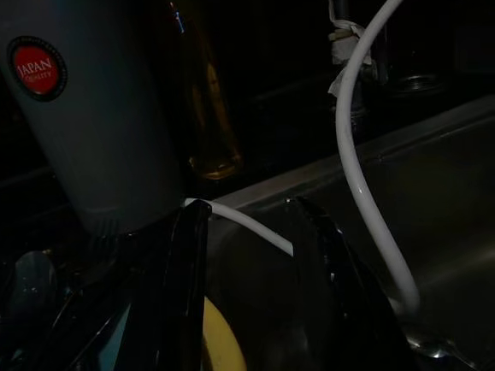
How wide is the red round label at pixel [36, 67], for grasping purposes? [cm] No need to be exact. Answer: About 3 centimetres.
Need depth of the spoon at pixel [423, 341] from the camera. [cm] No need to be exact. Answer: I'd say 37 centimetres.
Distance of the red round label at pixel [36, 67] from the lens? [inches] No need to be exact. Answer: About 10 inches.
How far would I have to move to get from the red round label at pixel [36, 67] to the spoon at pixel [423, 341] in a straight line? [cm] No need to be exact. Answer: They're about 46 centimetres apart.
